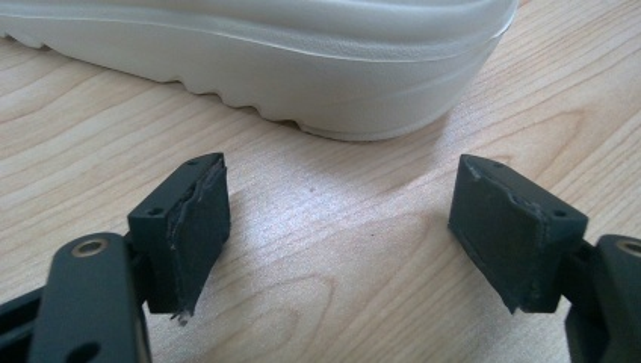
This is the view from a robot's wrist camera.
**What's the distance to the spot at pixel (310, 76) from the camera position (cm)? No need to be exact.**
It's roughly 9 cm from the lens.

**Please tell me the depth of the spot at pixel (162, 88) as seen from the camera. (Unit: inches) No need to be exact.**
Close to 5 in.

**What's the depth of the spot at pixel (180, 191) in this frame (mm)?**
It's 72 mm away.

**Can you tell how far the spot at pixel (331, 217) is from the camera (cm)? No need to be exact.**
Roughly 11 cm.

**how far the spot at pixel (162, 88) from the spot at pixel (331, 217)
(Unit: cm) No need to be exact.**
My estimate is 8 cm.

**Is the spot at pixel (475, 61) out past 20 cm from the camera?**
no

